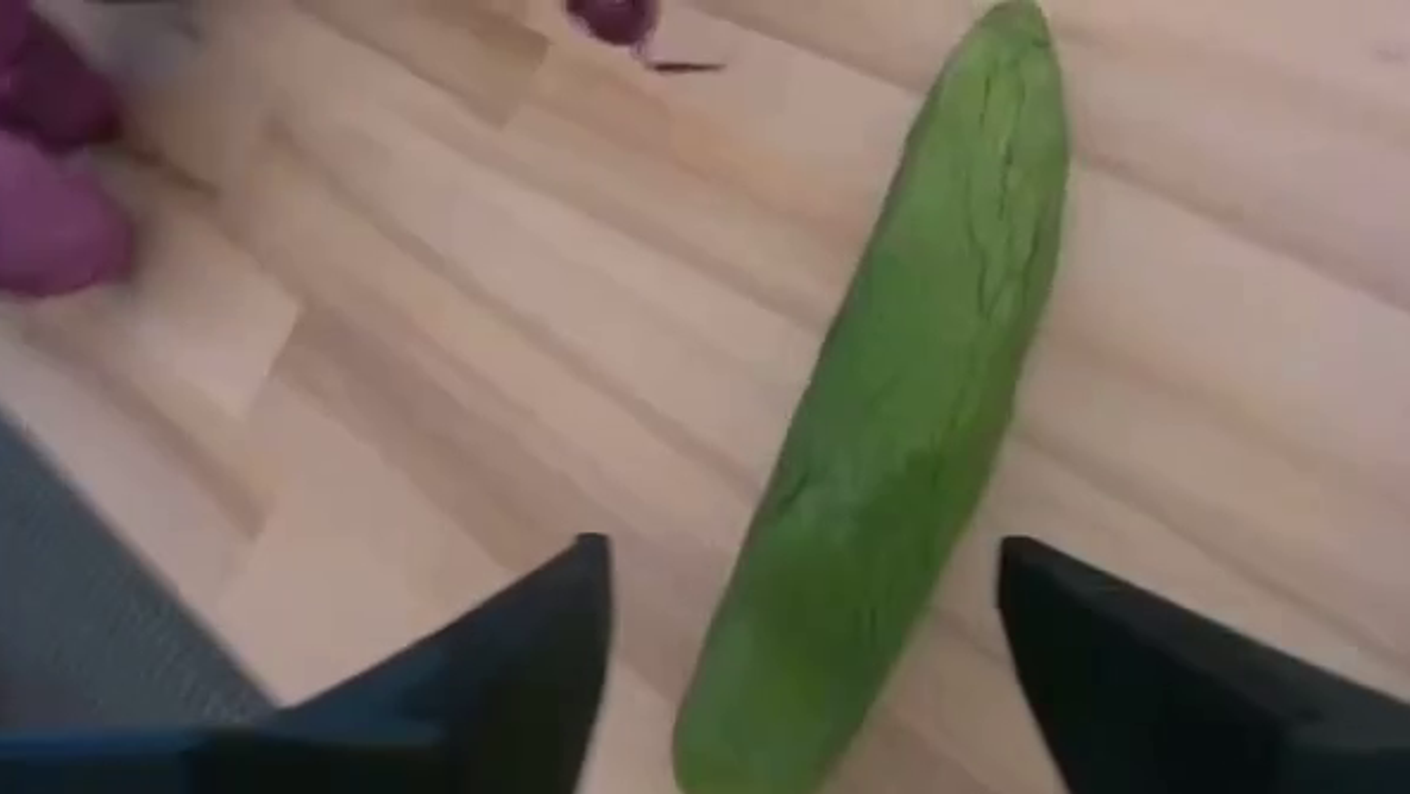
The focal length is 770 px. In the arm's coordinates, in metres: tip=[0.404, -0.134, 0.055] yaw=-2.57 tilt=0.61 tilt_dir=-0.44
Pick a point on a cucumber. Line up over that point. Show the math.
Cucumber: pixel (878, 483)
Where the gripper would land: (838, 564)
Offset right in the image ≈ 0.006 m
Offset up in the image ≈ 0.013 m
Image right, in the arm's axes = (cos(yaw), sin(yaw)) = (cos(-2.57), sin(-2.57)) = (-0.841, -0.541)
Image up, in the arm's axes = (-sin(yaw), cos(yaw)) = (0.541, -0.841)
Move = offset right × image right + offset up × image up = 0.006 × (-0.841, -0.541) + 0.013 × (0.541, -0.841) = (0.002, -0.014) m
New position = tip + move = (0.404, -0.134) + (0.002, -0.014) = (0.406, -0.148) m
Length of the move = √(0.002² + (-0.014)²) = 0.014 m
Lined up already (within 0.02 m)? 0.014 < 0.02, so yes
